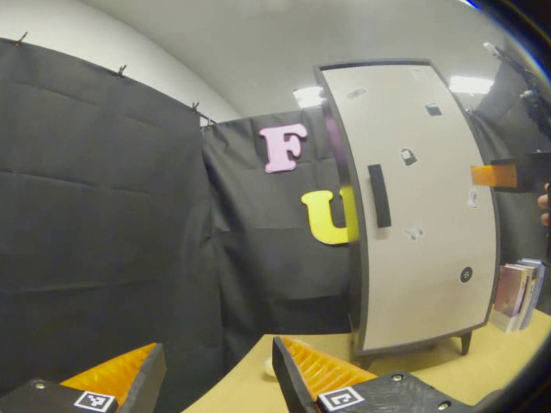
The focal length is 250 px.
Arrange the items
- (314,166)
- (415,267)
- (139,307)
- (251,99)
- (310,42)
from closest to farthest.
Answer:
(415,267) < (139,307) < (314,166) < (310,42) < (251,99)

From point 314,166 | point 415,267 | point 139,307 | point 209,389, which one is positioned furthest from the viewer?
point 314,166

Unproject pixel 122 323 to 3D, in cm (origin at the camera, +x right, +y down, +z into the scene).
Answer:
(-49.7, 46.4, 63.4)

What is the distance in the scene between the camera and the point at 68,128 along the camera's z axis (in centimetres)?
59.6

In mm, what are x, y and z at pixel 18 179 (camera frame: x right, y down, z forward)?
(-709, -100, 406)

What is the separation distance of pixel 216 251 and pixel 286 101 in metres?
2.698

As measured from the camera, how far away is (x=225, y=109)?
2.805m

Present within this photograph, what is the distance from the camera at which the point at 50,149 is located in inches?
20.63

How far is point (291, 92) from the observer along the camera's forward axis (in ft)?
9.565

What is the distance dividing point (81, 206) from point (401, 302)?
3.162 ft

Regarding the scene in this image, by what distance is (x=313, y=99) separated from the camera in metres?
2.866

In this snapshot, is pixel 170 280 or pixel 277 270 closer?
pixel 170 280

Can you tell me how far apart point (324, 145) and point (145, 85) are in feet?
3.499

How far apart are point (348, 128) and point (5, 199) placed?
3.062 feet

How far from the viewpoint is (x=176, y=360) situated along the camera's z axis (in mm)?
783

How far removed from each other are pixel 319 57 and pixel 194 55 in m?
1.335

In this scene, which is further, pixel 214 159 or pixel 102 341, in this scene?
pixel 214 159

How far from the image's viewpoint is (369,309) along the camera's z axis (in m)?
0.490

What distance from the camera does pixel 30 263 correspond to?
0.401 m

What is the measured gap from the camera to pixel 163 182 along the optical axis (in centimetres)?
102.0

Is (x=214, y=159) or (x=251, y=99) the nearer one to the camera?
(x=214, y=159)

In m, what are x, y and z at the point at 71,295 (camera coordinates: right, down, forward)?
(-0.584, 0.308, 0.497)

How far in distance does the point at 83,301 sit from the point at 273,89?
10.263 feet
